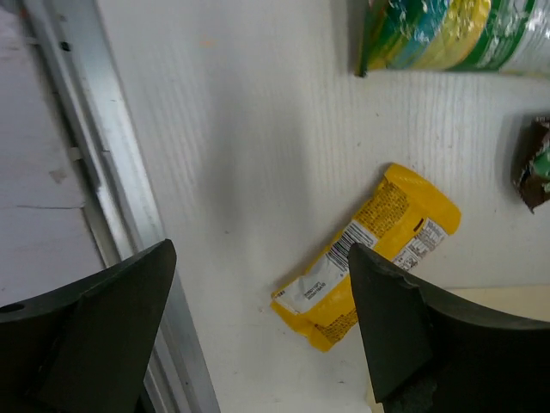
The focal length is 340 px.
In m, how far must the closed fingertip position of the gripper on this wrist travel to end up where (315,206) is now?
0.083

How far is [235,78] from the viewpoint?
0.194 meters

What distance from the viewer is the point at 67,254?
22.8cm

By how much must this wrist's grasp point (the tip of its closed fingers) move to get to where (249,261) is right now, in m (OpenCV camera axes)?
(-0.012, 0.019, 0.086)

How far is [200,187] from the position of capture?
216mm

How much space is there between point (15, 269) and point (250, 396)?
20.3 cm

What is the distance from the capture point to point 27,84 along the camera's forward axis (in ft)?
0.619

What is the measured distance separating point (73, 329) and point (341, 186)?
17.3 centimetres

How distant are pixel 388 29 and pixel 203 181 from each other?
13.4cm

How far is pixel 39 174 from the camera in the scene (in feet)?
0.681

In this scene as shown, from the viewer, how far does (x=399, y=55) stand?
17.4cm

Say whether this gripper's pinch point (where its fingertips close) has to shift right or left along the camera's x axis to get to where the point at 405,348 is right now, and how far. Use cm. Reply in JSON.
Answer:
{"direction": "right", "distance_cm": 4.0}

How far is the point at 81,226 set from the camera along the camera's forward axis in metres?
0.220

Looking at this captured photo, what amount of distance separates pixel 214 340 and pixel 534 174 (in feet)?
0.804

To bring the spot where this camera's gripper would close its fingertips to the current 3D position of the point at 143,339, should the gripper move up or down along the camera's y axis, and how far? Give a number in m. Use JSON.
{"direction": "down", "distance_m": 0.027}

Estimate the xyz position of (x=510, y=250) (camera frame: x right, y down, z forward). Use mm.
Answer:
(167, 28, 237)

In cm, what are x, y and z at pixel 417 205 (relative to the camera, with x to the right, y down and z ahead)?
(8.9, -0.4, 20.9)

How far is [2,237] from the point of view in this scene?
22.4cm

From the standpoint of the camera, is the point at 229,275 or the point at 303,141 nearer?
the point at 303,141

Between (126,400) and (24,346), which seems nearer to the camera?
(24,346)

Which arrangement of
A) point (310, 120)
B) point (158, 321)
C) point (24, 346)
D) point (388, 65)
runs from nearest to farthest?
point (24, 346) < point (158, 321) < point (388, 65) < point (310, 120)

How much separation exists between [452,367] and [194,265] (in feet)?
0.639

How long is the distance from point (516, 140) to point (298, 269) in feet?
0.535

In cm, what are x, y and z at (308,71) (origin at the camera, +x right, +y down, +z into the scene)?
(1.9, -8.0, 19.3)

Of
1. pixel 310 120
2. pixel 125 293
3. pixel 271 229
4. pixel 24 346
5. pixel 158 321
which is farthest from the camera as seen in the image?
pixel 271 229

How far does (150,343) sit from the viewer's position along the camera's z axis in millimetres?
122
